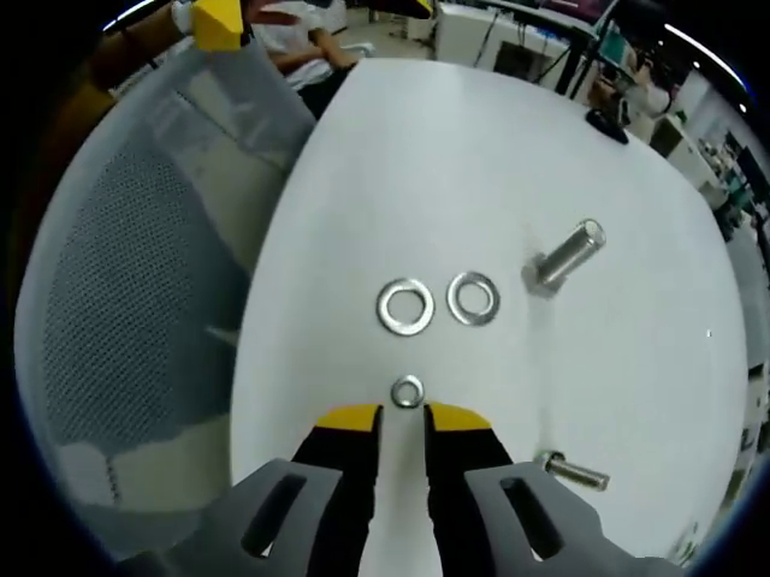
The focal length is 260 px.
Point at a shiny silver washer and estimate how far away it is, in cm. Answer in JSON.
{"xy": [477, 319], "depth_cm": 15.3}
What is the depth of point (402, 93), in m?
0.255
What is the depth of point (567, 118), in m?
0.267
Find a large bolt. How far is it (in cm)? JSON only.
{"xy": [555, 463], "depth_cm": 11.1}
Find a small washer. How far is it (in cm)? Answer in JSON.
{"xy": [410, 381], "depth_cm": 14.0}
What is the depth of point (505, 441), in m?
0.126
